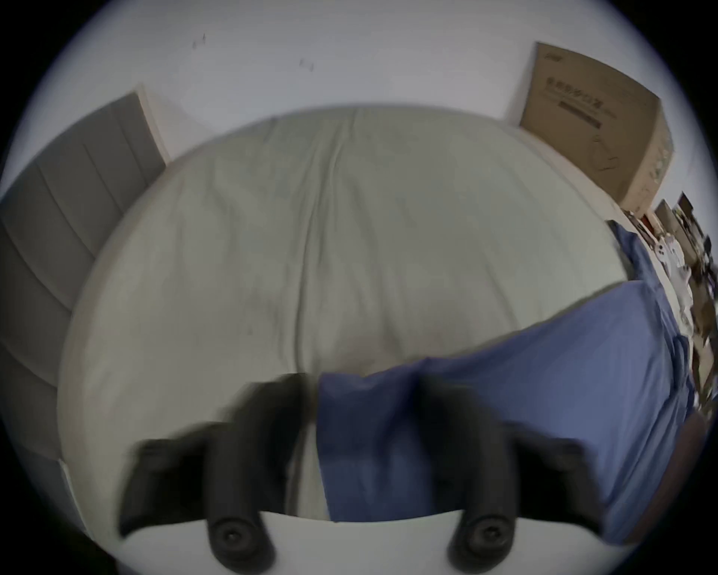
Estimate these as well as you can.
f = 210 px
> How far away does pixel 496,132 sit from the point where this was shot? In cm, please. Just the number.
41.2
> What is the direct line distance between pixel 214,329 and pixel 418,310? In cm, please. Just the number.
14.3
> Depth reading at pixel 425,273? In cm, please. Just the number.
14.7
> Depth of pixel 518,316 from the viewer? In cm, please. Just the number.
12.4
